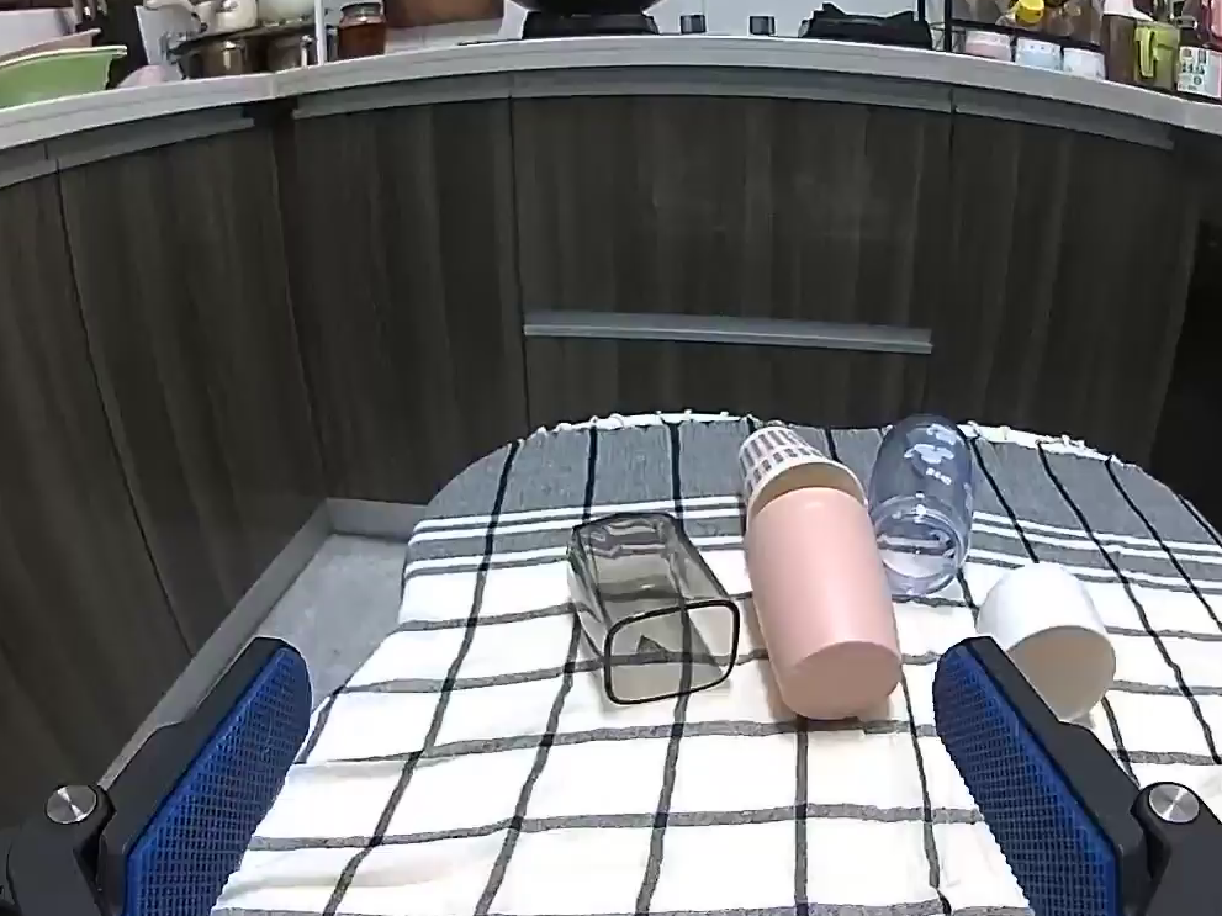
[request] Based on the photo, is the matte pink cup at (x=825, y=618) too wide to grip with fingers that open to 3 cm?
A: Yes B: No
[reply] A
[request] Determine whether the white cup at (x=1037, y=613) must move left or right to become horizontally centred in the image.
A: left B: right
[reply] A
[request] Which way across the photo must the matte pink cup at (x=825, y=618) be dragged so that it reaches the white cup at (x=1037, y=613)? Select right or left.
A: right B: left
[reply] A
